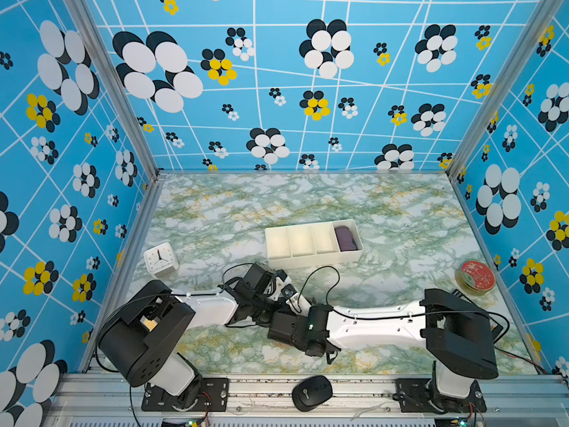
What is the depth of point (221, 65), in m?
0.94
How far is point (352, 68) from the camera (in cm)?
94.5
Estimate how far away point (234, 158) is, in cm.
122.6
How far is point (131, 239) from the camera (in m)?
1.10
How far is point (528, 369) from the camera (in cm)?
78.9
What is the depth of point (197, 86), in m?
0.99
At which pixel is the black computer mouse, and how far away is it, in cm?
(308, 393), 73.0 cm
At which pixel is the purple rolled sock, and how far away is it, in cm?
(345, 238), 97.0 cm
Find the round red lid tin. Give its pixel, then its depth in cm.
(473, 277), 90.3 cm
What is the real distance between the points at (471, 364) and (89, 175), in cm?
97.0
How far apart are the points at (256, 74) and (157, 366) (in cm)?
81.7
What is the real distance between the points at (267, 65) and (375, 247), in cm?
66.4
